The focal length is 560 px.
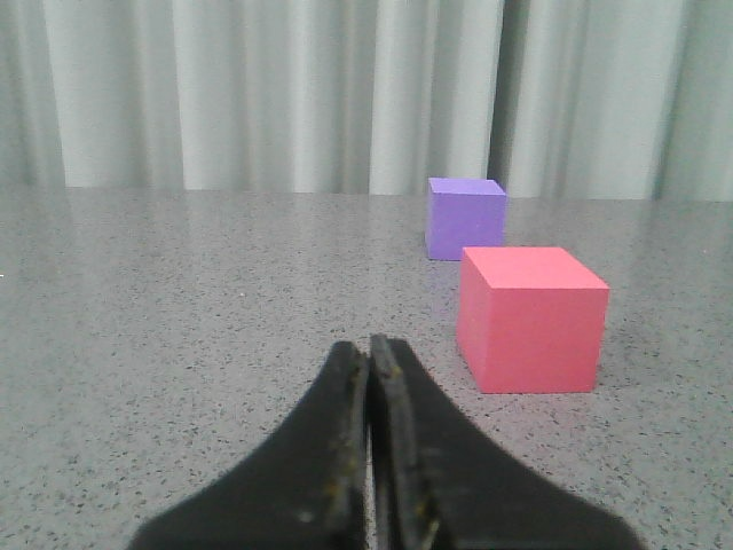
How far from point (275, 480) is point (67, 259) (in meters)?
0.464

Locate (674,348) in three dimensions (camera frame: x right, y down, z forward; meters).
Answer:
(0.188, 0.061, 0.347)

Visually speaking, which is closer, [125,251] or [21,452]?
[21,452]

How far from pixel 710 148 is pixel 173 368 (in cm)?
70.9

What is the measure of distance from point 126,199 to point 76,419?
42.6 cm

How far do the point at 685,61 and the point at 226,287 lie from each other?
24.82 inches

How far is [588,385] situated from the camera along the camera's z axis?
0.298 meters

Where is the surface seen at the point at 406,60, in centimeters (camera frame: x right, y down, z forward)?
(4.6, -22.4, 66.6)

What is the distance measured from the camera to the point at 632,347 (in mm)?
346

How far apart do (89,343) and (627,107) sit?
2.110ft

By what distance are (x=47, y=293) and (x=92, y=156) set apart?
341 millimetres

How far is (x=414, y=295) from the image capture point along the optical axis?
0.411 m

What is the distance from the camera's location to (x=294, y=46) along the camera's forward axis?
0.657m

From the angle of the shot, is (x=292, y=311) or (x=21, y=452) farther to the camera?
(x=292, y=311)

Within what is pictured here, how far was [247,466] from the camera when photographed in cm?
6.8

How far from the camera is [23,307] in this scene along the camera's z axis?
377 mm

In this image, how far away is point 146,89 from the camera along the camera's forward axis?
69.6cm

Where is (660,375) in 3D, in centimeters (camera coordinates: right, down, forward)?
(16.4, 7.0, 31.8)

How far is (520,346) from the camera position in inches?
11.29

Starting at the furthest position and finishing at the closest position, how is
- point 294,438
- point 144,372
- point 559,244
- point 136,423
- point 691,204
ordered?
point 691,204
point 559,244
point 144,372
point 136,423
point 294,438

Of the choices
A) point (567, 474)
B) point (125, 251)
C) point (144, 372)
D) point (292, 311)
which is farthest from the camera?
point (125, 251)

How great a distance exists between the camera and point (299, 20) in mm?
644

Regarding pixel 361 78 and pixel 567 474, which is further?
pixel 361 78
